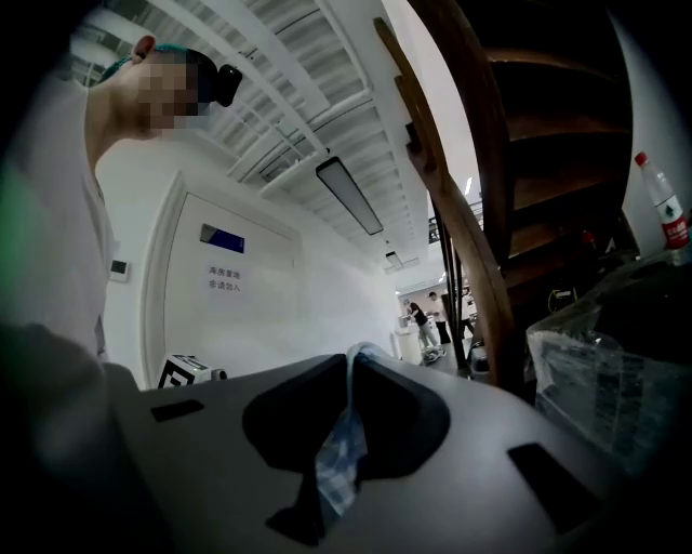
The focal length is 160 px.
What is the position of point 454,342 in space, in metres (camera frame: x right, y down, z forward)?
(1.708, 1.079, 2.304)

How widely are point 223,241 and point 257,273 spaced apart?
0.291 m

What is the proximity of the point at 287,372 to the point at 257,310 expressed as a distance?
100.1 cm

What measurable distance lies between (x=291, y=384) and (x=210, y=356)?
0.870 meters

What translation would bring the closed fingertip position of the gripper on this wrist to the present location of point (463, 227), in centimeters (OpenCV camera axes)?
(62.9, -32.4, 66.9)

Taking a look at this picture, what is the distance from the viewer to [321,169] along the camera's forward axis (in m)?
1.035

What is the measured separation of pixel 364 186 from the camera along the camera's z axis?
1.691 meters

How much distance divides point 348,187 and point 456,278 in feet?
4.095

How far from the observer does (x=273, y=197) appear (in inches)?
51.57

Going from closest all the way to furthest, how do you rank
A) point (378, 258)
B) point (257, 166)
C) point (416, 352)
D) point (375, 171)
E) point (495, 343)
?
point (495, 343) → point (257, 166) → point (375, 171) → point (416, 352) → point (378, 258)

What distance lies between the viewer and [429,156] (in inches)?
33.23

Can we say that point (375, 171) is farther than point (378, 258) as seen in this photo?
No

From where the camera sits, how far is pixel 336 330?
5.314ft

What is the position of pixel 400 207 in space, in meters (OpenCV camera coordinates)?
(0.713, -0.993, 2.166)

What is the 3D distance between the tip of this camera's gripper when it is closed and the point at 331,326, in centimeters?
152.9

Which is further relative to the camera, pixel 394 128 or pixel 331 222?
pixel 331 222

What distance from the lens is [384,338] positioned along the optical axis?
9.726ft

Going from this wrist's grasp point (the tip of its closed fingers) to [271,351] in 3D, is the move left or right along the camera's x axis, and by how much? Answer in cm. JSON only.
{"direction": "left", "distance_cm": 47.9}

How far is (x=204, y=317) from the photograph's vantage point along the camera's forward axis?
0.613 meters

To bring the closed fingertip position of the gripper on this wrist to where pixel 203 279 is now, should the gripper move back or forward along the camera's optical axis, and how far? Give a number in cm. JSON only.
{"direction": "forward", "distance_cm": 54.7}

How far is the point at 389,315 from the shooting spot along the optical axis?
3.801m

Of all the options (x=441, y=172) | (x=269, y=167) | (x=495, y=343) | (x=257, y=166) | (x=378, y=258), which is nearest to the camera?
(x=495, y=343)

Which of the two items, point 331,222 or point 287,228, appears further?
point 331,222

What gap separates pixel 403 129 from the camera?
901 millimetres

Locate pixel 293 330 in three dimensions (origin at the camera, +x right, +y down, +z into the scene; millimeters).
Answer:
(-413, 390, 1113)

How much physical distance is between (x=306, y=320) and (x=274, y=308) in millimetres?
328

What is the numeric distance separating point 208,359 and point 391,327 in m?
3.602
